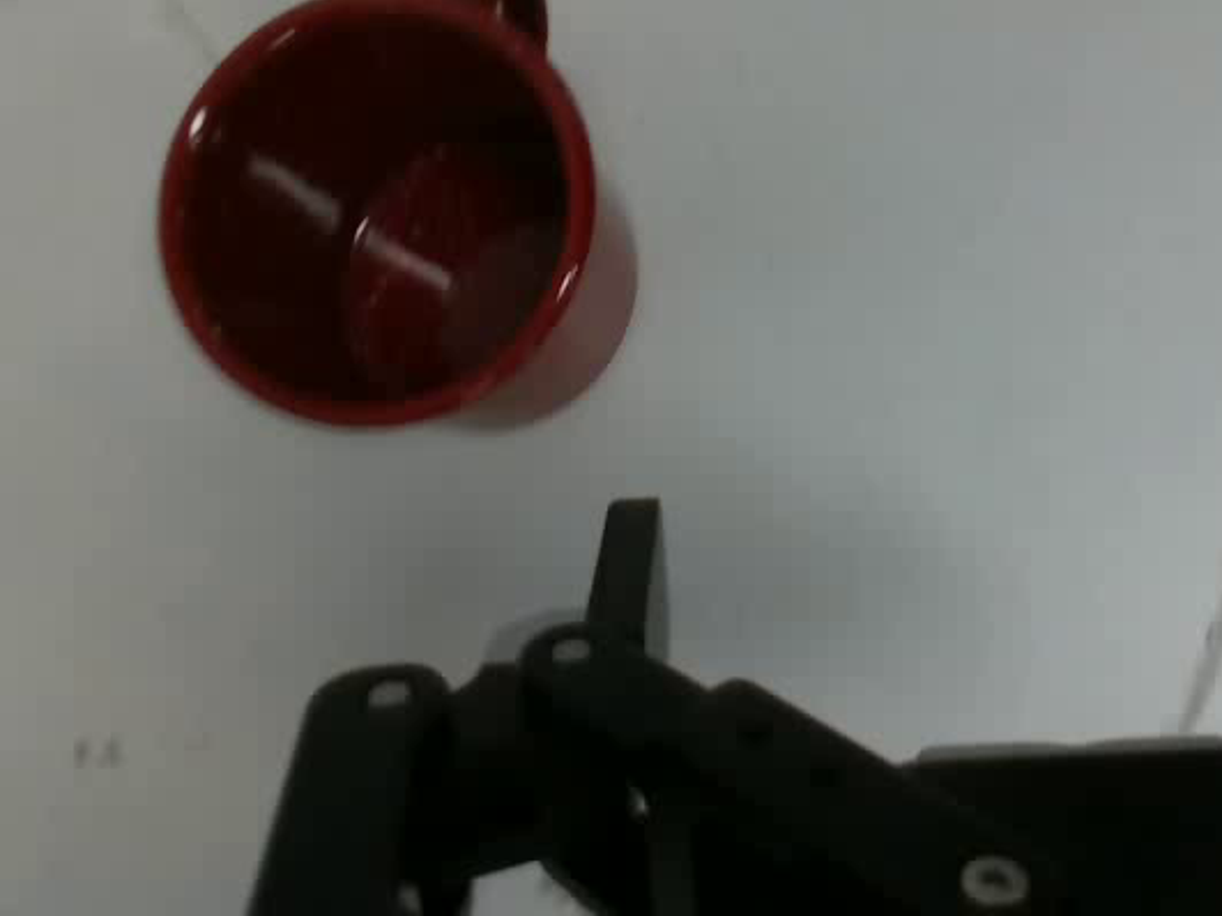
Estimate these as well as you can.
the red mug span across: 97 millimeters
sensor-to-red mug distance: 387 millimeters
